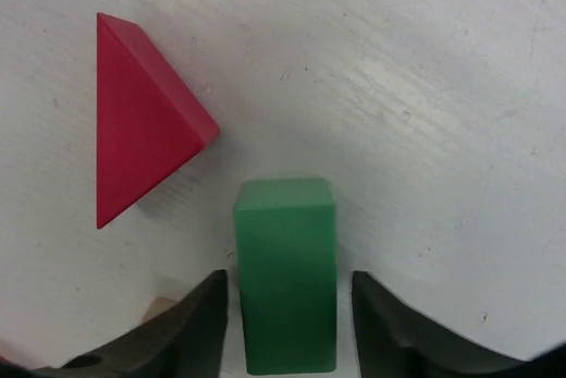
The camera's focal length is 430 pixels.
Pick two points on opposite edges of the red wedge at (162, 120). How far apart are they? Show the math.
Actual span ≈ 3.5 cm
Edge pixels: (97, 120), (215, 121)
Span in pixels = √((215 − 97)² + (121 − 120)²) = 118 px
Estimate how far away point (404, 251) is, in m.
0.15
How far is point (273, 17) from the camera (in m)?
0.13
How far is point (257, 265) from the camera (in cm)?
12.3
